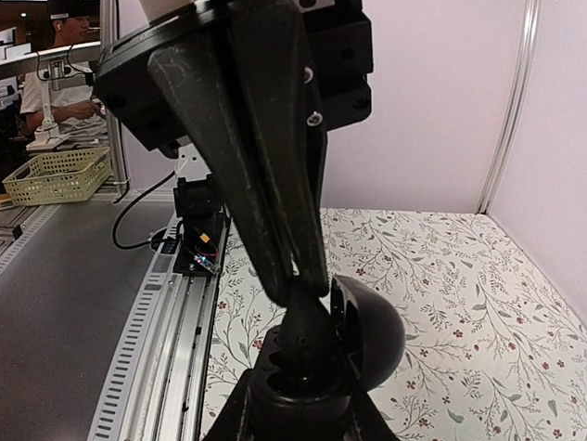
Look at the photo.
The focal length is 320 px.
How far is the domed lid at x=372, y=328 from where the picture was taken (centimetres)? ~6.1 cm
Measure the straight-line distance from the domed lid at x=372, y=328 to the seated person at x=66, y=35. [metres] ~0.965 m
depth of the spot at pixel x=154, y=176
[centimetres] ~74.7 cm
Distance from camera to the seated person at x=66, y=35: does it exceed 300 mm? yes
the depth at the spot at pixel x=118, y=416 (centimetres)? ~28.6 cm
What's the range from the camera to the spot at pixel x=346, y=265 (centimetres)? ~57.4 cm
